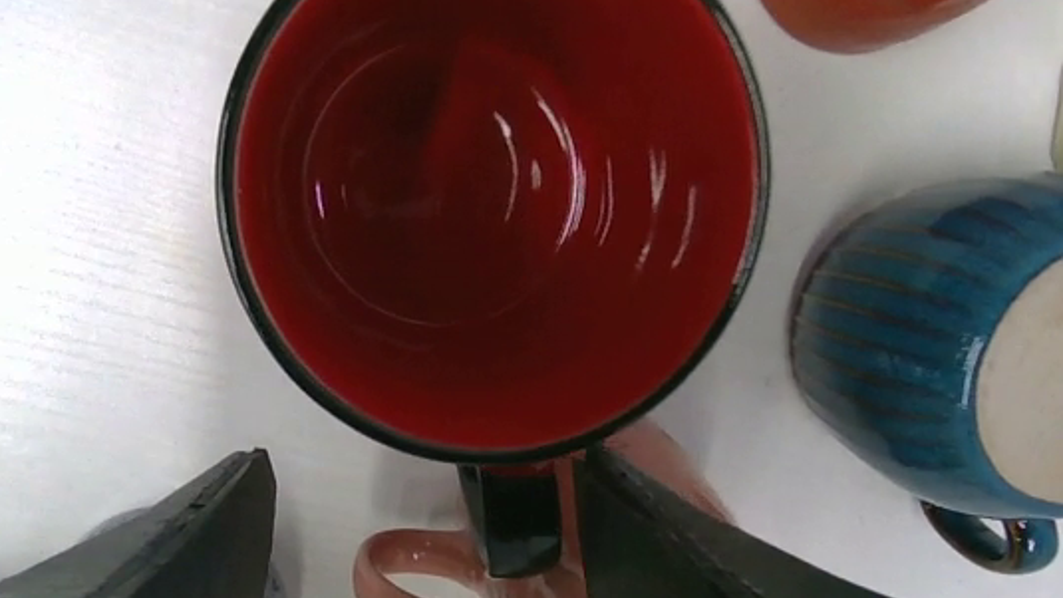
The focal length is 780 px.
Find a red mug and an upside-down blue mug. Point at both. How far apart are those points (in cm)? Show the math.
Red mug: at (491, 173), depth ≈ 19.0 cm
Upside-down blue mug: at (944, 342), depth ≈ 16.7 cm
Offset across the image ≈ 10.6 cm
Depth offset = 19.0 − 16.7 = 2.3 cm
Distance = √(offset across the image² + depth offset²) = √(10.6² + 2.3²) = 10.8 cm
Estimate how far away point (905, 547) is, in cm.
24.7
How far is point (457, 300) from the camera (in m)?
0.20
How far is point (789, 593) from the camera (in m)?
0.08
